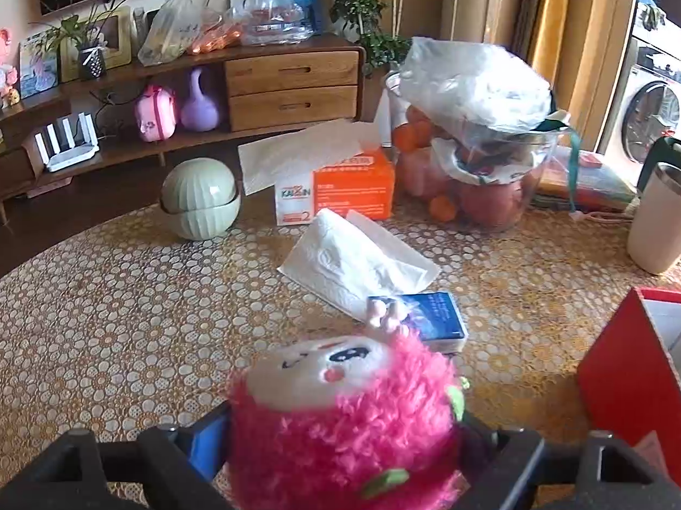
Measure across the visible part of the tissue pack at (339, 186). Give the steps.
Physical size ≈ 12.6 cm
Opposite edges: (275, 190), (394, 183)
Size in the image = sqrt((394 - 275)^2 + (190 - 183)^2) = 119 px
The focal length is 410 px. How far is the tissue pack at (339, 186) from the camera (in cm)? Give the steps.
Distance = focal length * physical size / size in the image = 410 * 12.6 / 119 = 43.4 cm
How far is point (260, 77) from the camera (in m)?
1.262
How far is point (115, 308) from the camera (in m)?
0.357
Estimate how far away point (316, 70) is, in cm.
130.6
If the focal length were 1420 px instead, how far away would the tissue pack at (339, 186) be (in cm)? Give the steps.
Distance = focal length * physical size / size in the image = 1420 * 12.6 / 119 = 150.4 cm
